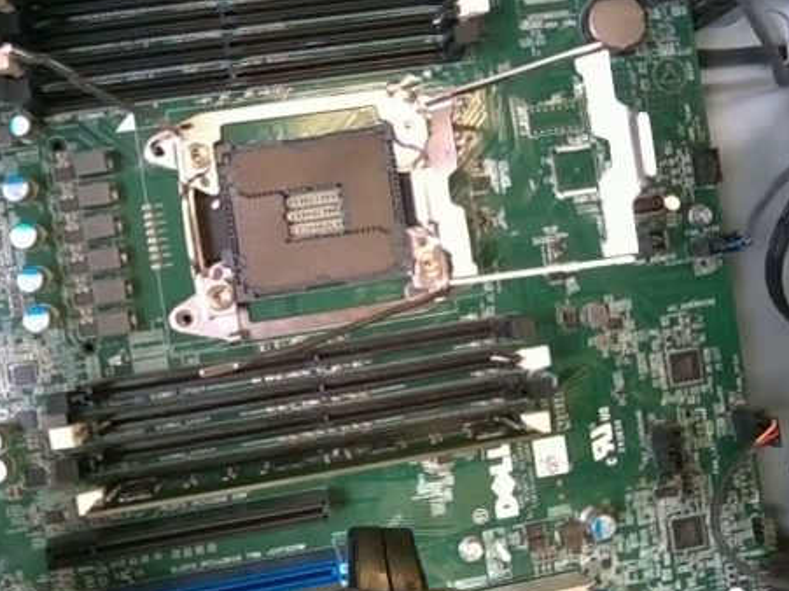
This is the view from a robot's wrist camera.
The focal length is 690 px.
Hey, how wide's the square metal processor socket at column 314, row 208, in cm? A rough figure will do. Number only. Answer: 6
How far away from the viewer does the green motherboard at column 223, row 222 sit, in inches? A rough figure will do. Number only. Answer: 9
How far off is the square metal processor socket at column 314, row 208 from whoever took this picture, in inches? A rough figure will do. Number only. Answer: 9
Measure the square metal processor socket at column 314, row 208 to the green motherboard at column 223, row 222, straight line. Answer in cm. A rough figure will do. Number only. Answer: 3
